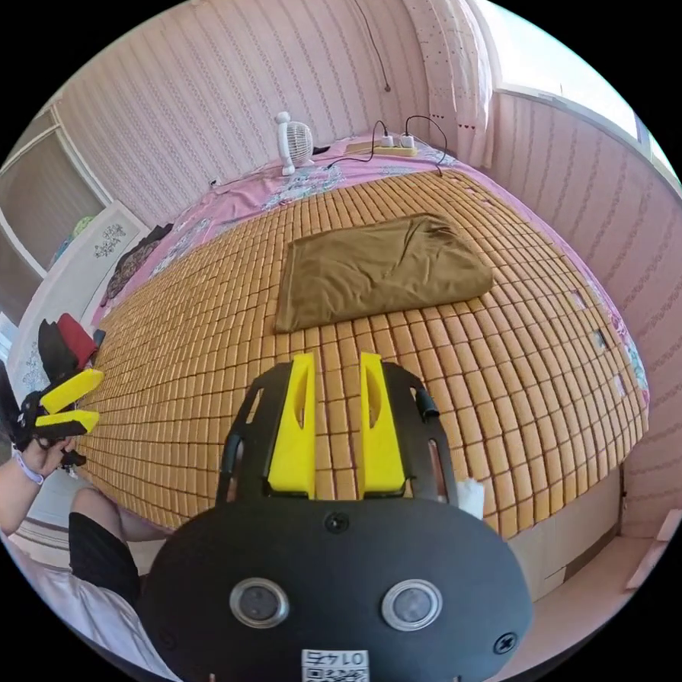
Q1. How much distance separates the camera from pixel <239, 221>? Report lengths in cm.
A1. Around 62.5 centimetres

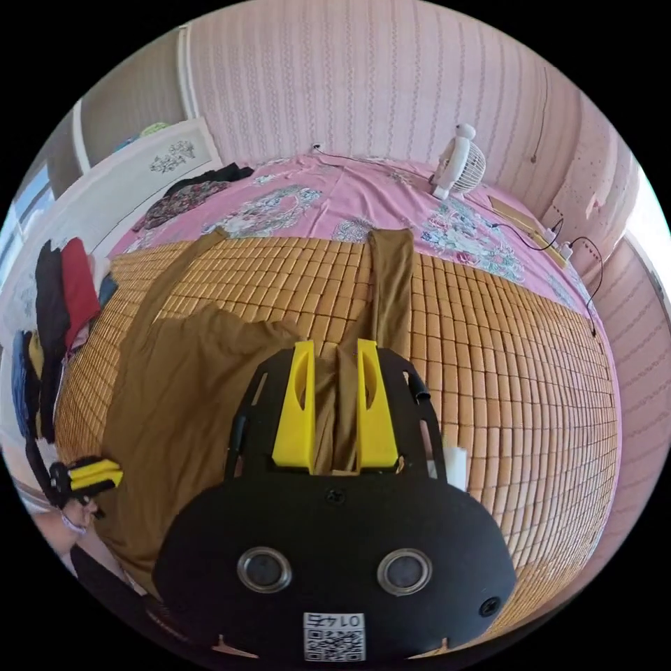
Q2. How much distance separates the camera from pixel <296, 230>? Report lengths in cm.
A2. Around 39.4 centimetres

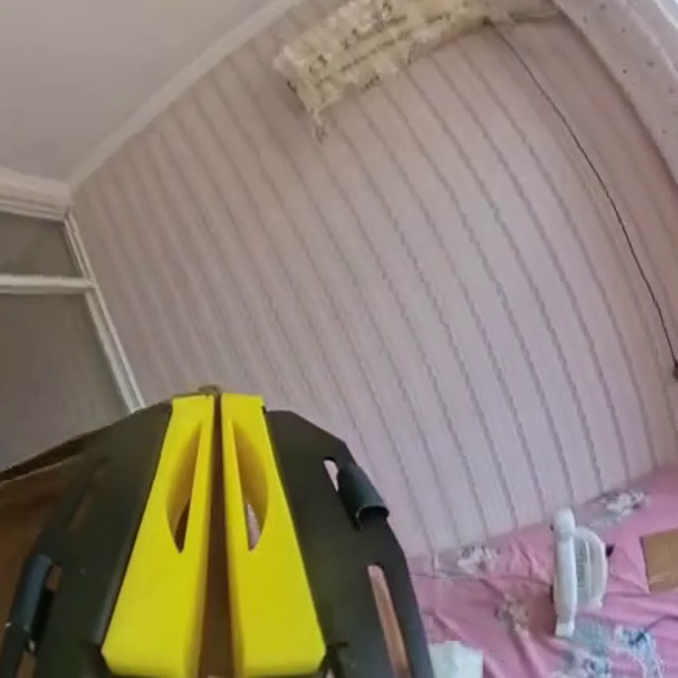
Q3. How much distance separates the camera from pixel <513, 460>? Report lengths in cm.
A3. Around 182.8 centimetres

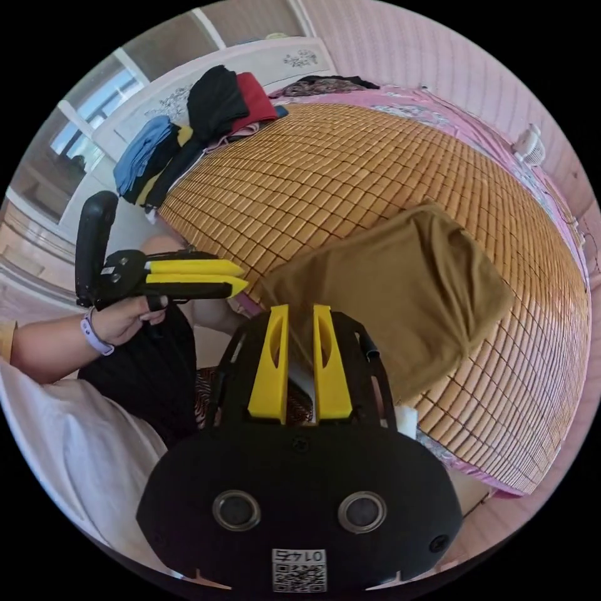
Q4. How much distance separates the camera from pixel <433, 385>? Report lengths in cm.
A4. Around 16.3 centimetres

